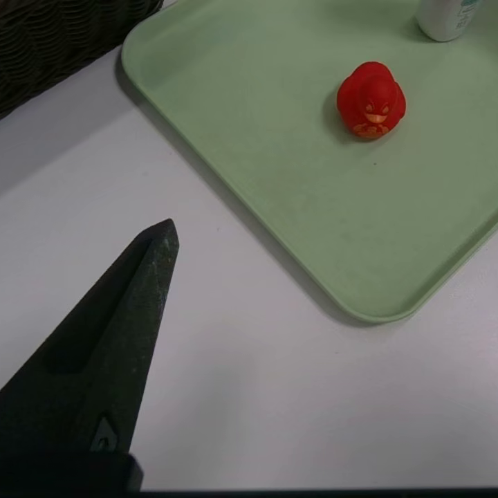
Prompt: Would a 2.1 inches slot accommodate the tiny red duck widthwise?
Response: yes

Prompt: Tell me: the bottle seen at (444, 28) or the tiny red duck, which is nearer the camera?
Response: the tiny red duck

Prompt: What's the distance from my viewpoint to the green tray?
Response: 11.6 inches

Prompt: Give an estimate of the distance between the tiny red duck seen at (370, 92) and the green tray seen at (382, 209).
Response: 2.9 inches

